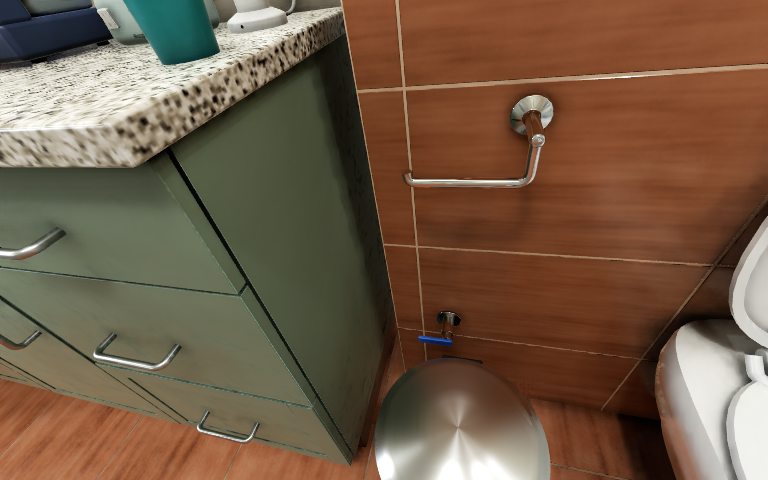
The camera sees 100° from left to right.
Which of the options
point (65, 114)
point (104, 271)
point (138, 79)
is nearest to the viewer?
point (65, 114)

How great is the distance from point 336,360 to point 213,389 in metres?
0.209

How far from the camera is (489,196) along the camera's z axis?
46.4 cm

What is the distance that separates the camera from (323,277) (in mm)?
500

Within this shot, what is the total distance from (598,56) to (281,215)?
0.378 m

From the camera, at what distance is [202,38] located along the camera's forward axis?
0.299 meters

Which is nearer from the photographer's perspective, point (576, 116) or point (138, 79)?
point (138, 79)

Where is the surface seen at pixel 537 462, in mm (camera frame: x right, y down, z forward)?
(204, 296, 428)

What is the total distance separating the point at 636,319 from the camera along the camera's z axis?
56.0cm

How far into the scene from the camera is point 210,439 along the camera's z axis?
0.857 meters

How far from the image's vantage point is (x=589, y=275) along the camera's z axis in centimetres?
51.9

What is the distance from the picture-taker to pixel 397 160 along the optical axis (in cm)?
45.9

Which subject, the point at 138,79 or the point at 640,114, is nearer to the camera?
the point at 138,79

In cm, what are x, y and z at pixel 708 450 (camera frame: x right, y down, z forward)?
(40.5, 26.2, 40.0)

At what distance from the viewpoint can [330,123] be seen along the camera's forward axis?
1.617 ft

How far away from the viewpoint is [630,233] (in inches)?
17.80

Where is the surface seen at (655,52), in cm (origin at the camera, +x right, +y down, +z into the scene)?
(26.7, -18.4, 31.5)

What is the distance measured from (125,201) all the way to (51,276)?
249 mm

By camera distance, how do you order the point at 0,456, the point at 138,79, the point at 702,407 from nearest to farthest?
the point at 138,79
the point at 702,407
the point at 0,456

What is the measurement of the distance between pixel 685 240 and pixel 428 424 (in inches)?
17.31

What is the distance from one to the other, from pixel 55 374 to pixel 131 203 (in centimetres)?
85.5

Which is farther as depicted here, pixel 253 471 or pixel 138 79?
pixel 253 471

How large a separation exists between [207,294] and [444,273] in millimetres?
394
